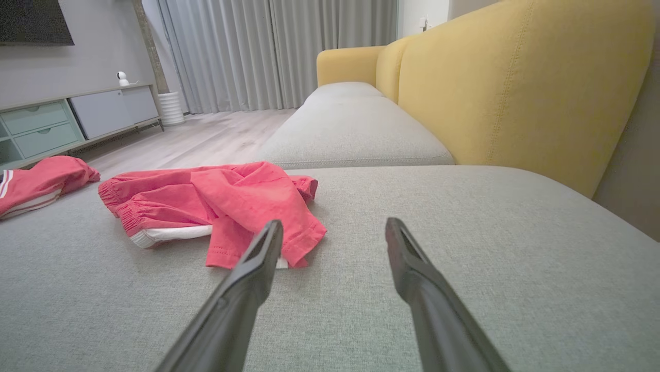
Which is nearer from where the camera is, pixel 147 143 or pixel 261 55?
pixel 147 143

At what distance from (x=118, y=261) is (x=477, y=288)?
1.155ft

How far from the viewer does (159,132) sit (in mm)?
2822

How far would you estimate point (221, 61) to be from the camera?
346.4 centimetres

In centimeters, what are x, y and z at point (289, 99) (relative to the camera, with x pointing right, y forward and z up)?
(-59.9, 366.1, 154.3)

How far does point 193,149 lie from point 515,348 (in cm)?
235.2

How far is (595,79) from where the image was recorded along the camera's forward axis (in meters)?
0.463

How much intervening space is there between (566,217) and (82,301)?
20.62 inches

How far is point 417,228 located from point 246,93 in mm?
3976

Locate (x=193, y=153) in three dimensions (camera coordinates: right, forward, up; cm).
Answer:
(-106.6, 196.5, 41.3)

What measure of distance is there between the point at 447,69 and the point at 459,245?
2.295ft

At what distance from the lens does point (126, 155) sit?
2.053m

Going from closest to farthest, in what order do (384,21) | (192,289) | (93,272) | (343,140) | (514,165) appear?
(192,289) < (93,272) < (514,165) < (343,140) < (384,21)

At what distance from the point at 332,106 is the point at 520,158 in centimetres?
83.1

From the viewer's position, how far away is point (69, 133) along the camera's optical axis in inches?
70.66

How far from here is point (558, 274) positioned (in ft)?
0.725

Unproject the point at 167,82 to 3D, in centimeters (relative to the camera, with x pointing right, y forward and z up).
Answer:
(-214.6, 328.5, 164.0)

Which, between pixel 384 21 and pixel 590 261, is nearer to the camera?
pixel 590 261

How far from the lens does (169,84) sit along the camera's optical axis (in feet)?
10.990

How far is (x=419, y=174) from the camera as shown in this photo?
0.423m

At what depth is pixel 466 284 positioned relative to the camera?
0.217m

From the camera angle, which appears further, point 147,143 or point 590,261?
point 147,143

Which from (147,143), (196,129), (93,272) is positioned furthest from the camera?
(196,129)
